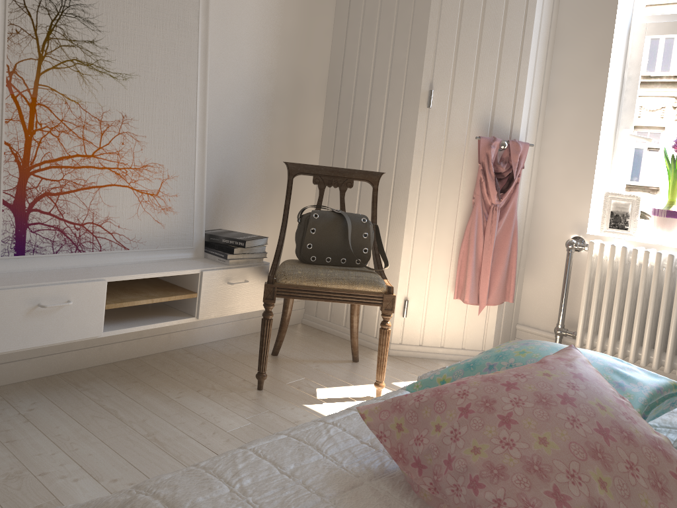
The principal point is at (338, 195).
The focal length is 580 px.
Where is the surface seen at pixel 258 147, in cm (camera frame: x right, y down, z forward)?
(-40, -23, 287)

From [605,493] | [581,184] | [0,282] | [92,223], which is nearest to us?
[605,493]

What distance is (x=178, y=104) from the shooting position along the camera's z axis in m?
2.40

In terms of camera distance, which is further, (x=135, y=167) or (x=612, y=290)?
(x=612, y=290)

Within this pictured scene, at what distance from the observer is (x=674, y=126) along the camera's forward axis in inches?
114

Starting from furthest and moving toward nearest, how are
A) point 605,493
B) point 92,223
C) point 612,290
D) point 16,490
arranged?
point 612,290 > point 92,223 > point 16,490 > point 605,493

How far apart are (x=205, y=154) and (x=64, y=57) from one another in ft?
2.22

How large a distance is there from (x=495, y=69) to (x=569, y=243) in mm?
921

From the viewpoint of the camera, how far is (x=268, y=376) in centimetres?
243

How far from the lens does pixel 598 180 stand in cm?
296

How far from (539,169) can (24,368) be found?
252cm

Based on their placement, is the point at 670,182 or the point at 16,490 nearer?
the point at 16,490

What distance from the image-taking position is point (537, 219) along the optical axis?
308 cm

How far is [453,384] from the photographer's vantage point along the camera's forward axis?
818 mm

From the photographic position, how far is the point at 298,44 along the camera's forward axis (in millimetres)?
2993

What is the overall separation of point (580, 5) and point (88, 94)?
238 cm

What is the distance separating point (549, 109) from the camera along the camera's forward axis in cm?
306

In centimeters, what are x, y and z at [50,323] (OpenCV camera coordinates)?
(-91, 41, 185)

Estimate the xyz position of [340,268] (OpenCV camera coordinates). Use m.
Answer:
(0.01, 0.30, 2.41)

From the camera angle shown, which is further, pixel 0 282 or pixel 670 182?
pixel 670 182

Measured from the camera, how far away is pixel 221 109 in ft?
8.76

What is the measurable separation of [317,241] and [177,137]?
0.72m

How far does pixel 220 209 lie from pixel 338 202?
26.6 inches
